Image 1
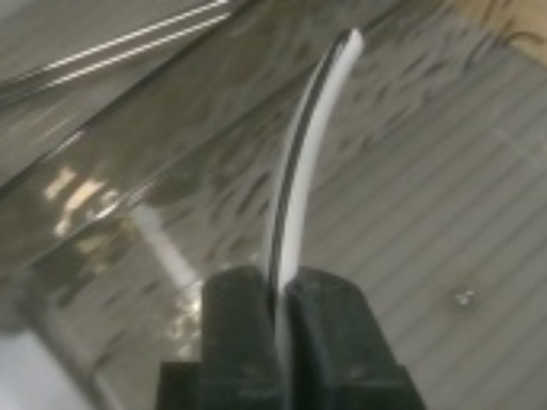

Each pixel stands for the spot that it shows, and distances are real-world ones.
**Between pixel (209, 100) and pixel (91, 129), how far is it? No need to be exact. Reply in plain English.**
distance from pixel (91, 129) to pixel (209, 100) is roughly 5 cm

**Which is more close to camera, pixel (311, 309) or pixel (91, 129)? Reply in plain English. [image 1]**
When pixel (311, 309) and pixel (91, 129) are compared by distance to the camera, the closer is pixel (311, 309).

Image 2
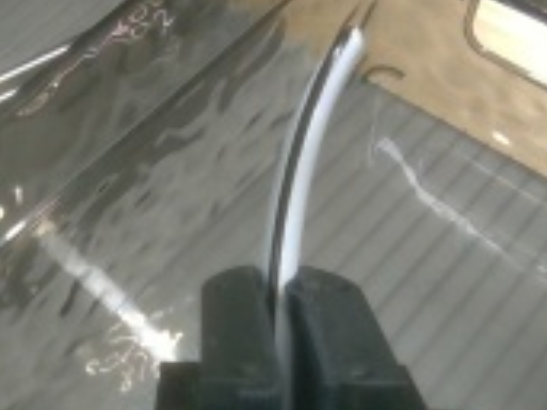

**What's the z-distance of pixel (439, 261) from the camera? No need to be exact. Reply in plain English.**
Judging by eye, pixel (439, 261) is 25 cm from the camera.

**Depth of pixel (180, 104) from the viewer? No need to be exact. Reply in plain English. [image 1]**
Seen from the camera, pixel (180, 104) lies at a depth of 25 cm.

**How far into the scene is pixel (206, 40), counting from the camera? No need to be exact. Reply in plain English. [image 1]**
Looking through the camera, pixel (206, 40) is about 24 cm away.

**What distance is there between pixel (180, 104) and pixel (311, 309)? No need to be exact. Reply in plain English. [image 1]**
The estimated distance from pixel (311, 309) to pixel (180, 104) is 17 cm.

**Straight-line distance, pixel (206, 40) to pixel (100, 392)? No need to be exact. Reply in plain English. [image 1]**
The distance of pixel (206, 40) from pixel (100, 392) is about 13 cm.

